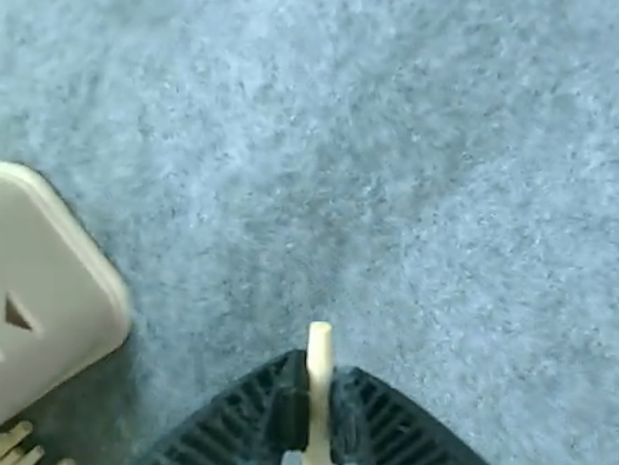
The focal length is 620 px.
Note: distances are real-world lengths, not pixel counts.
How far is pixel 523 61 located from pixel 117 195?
13.3 centimetres

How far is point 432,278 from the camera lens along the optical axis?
19.4 centimetres

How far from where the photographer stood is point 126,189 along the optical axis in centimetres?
20.8

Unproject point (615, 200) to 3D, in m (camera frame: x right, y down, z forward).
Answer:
(0.091, -0.010, 0.179)

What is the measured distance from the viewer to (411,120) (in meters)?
0.186

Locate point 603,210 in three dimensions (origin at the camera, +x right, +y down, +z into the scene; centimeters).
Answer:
(8.8, -0.7, 18.0)

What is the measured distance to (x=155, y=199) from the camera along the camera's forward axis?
0.680ft

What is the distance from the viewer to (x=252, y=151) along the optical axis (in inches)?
7.77

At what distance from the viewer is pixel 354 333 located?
20.3 centimetres

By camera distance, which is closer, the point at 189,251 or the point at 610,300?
the point at 610,300

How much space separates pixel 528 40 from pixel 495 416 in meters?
0.117

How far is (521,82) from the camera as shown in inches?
6.99

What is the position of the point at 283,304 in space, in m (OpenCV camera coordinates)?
(-0.009, 0.024, 0.206)

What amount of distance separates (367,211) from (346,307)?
3.2cm

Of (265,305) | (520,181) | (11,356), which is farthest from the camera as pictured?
(265,305)

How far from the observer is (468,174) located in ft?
0.608

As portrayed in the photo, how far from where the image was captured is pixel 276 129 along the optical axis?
0.638 feet

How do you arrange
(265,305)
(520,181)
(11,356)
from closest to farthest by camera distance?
(11,356) < (520,181) < (265,305)

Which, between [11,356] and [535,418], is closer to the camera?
[11,356]

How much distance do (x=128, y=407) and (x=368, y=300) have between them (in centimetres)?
9.6

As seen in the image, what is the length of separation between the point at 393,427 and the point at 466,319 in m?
0.098

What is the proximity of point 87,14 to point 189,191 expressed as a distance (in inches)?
2.39
